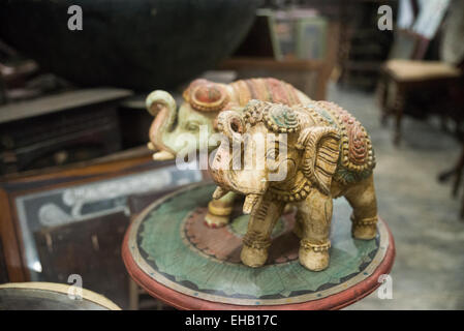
line length the spot at (207, 103) to the carved elephant figurine near (305, 179): 0.25 m.
farther one between the spot at (92, 202) and the painted round tray near (234, 283): The spot at (92, 202).
the carved elephant figurine near (305, 179) camera distance: 0.96 m.
the spot at (191, 34) z-depth: 1.43 m.
deeper of the spot at (207, 103) and the spot at (62, 271): The spot at (62, 271).
